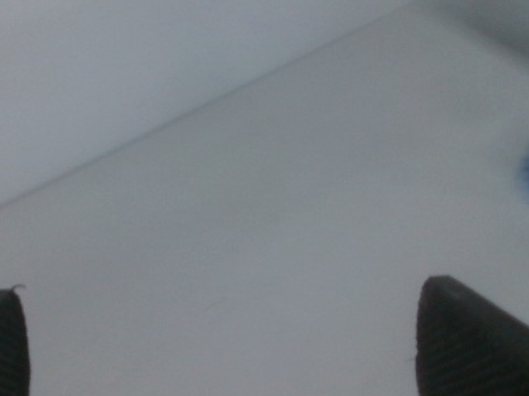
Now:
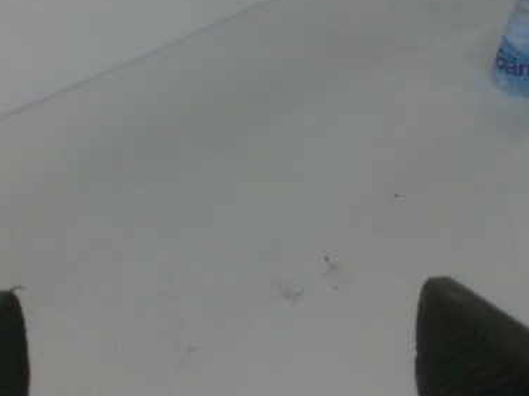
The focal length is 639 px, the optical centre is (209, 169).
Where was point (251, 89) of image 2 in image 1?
[231, 197]
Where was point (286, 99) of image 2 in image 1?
[274, 211]
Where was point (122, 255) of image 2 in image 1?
out of view
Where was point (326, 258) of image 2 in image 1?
out of view
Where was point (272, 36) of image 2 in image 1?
[255, 126]
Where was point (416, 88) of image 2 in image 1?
[431, 198]
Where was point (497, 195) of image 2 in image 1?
out of view
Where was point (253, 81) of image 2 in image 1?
[234, 185]
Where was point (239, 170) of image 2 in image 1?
[218, 310]
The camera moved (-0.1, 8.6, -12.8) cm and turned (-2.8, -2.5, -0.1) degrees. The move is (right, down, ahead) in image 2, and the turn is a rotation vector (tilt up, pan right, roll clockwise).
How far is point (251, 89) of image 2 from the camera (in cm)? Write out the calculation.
Match in image 1: (231, 197)
Lens distortion: small
Corrected for the turn = (231, 197) rotated by (2.8, 2.5, 0.1) degrees = (259, 166)
Shift in y = 166 - 89 = 77 px
Pixels from centre = 166 - 169 = -3 px
Depth = (focal length * move down - pixels from centre * move ahead) / shift = (639 * 8.6 - (-3) * (-12.8)) / 77 = (5495.4 - 38.4) / 77 = 5457 / 77 = 70.9 cm
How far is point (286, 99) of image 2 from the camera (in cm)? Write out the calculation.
Match in image 1: (274, 211)
Lens distortion: small
Corrected for the turn = (274, 211) rotated by (2.8, 2.5, 0.1) degrees = (302, 180)
Shift in y = 180 - 99 = 81 px
Pixels from centre = 180 - 169 = 11 px
Depth = (focal length * move down - pixels from centre * move ahead) / shift = (639 * 8.6 - 11 * (-12.8)) / 81 = (5495.4 - (-140.8)) / 81 = 5636.2 / 81 = 69.6 cm
